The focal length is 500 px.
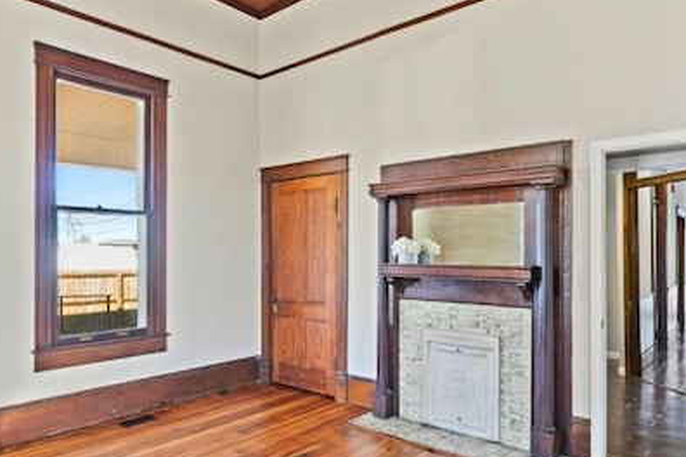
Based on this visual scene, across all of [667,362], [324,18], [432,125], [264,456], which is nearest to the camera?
[264,456]

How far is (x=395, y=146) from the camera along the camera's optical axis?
475 centimetres

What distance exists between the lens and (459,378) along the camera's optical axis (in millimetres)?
4130

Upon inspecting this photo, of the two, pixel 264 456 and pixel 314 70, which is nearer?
pixel 264 456

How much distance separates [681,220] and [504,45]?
6875mm

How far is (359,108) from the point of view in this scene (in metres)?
5.02

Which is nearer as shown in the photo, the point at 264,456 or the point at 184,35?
the point at 264,456

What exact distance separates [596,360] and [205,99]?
429 centimetres

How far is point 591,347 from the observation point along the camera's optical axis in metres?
3.66

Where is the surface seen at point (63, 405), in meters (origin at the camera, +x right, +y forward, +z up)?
(-2.33, 3.88, -1.48)

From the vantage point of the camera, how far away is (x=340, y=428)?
4.18m

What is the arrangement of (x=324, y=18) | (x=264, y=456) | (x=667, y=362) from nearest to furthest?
(x=264, y=456) < (x=324, y=18) < (x=667, y=362)

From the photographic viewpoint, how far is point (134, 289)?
465 centimetres

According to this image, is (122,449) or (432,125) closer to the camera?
(122,449)

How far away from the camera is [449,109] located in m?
4.43

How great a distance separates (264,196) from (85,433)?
3.05 metres

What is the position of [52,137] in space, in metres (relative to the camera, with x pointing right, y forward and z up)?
(-2.41, 3.96, 0.75)

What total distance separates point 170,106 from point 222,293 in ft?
6.63

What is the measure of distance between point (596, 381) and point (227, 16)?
494 centimetres

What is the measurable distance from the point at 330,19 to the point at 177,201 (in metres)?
2.44

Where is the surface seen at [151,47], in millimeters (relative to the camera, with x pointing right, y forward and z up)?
(-1868, 4779, 1750)

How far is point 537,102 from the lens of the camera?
400cm

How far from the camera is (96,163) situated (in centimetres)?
447
